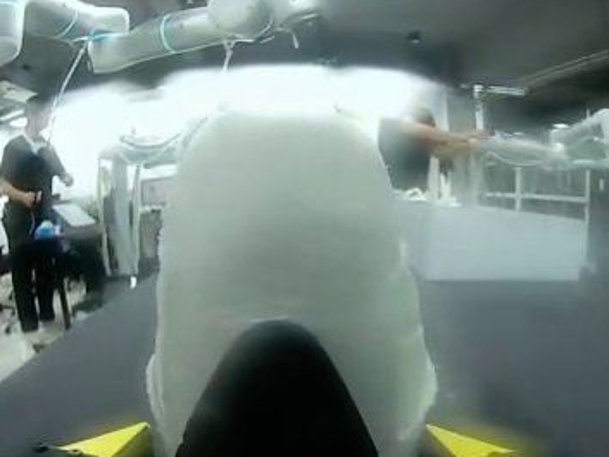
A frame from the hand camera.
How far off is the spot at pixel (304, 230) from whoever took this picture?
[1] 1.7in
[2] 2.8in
2

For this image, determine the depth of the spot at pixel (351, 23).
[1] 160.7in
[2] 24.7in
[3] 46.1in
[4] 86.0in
1

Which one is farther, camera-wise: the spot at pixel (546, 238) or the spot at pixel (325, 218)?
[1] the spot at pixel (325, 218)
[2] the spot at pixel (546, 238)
2

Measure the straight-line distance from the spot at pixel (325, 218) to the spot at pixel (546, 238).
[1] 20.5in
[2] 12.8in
1

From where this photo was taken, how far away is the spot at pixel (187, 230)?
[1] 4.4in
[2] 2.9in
2

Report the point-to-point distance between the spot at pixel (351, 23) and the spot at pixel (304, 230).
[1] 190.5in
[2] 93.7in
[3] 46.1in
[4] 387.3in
1

